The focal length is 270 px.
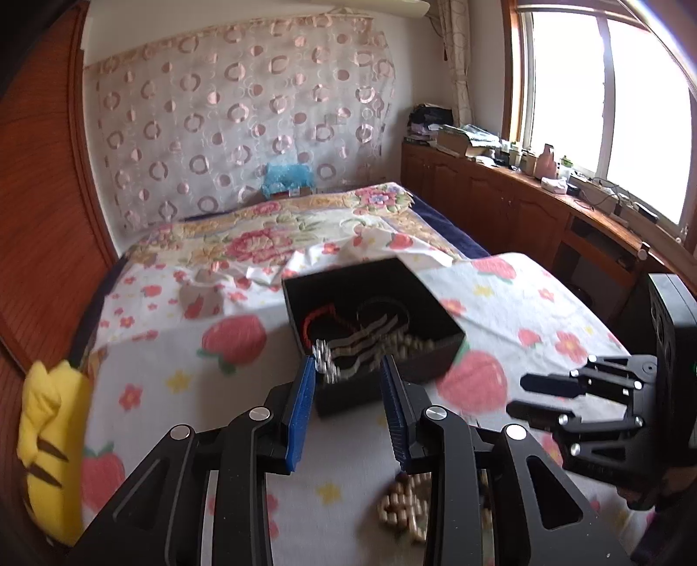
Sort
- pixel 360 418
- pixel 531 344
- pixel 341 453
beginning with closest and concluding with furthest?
pixel 341 453 → pixel 360 418 → pixel 531 344

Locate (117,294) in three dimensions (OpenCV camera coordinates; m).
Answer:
(-0.763, -0.007, 0.642)

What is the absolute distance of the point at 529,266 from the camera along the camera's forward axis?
0.379 m

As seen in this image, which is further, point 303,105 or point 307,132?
point 307,132

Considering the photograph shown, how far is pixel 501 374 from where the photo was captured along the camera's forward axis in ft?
0.748

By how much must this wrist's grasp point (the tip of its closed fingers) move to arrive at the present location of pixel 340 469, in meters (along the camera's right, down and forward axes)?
(-0.005, 0.094, 0.038)

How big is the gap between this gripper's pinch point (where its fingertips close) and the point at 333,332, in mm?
140

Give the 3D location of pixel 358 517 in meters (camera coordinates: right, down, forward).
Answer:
(0.007, 0.154, 0.139)

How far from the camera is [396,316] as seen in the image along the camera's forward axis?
0.898 ft

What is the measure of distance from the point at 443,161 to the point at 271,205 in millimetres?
1211

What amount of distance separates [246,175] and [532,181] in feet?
6.165

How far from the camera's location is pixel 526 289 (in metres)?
0.331

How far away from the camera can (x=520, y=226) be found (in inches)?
46.81

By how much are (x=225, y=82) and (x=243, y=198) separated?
0.916 metres

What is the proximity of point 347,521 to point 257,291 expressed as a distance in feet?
2.256

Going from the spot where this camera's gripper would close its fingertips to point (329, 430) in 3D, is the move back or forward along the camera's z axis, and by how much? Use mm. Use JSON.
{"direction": "forward", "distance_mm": 65}

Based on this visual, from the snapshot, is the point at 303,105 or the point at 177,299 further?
the point at 303,105

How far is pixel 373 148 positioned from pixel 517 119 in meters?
1.169

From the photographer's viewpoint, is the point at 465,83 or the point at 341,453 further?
the point at 465,83

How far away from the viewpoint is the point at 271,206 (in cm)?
124.8

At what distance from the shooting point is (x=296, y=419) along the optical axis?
0.077 metres

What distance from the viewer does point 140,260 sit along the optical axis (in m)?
0.836

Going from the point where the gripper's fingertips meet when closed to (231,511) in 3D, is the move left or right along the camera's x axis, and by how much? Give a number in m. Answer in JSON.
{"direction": "left", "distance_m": 0.024}

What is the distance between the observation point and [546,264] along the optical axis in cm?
109.5

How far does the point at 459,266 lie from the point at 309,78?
1874mm

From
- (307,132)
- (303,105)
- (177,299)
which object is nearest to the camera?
(177,299)

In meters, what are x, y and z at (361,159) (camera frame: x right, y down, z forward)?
(0.108, -1.077, 1.918)
